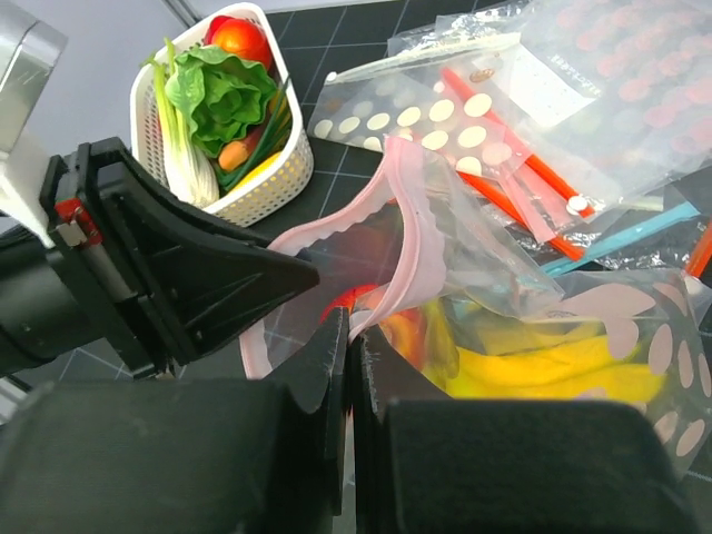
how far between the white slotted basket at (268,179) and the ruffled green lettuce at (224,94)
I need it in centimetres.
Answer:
Around 10.7 cm
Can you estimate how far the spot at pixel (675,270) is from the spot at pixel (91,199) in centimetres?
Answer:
Around 40.9 cm
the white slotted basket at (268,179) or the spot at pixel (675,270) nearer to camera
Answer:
The spot at pixel (675,270)
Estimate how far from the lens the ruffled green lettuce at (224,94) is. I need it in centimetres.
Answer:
Around 48.0 cm
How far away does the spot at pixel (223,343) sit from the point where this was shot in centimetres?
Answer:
Around 22.4 cm
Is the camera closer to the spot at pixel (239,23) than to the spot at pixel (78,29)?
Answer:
Yep
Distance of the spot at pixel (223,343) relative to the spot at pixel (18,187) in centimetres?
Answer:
Around 11.2 cm
